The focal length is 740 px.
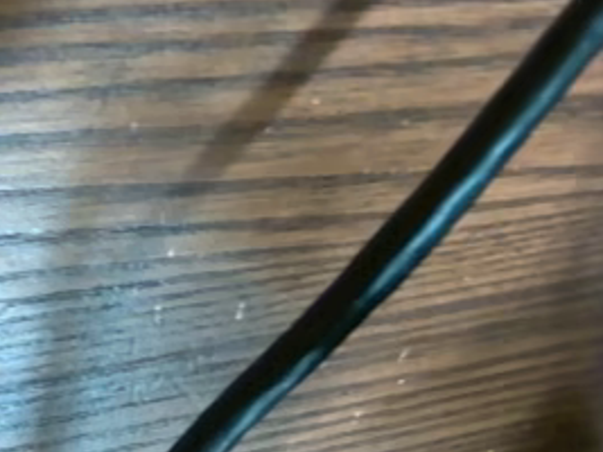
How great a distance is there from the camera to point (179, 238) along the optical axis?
0.10 m

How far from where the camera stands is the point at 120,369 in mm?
103

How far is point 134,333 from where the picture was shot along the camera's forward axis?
101mm

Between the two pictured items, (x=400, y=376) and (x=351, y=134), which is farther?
(x=400, y=376)

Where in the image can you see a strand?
[391, 272]

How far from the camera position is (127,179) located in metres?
0.09

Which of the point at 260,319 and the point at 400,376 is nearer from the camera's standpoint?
the point at 260,319

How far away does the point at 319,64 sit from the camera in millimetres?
92

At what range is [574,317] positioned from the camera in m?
0.15

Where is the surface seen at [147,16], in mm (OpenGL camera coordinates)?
(-17, 22, -79)

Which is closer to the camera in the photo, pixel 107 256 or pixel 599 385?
pixel 107 256

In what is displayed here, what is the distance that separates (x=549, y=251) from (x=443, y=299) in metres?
0.02

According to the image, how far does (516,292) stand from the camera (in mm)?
134

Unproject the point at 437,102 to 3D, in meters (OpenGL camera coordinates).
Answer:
(0.017, 0.016, -0.104)

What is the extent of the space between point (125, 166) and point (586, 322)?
0.10 meters

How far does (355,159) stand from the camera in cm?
10.2
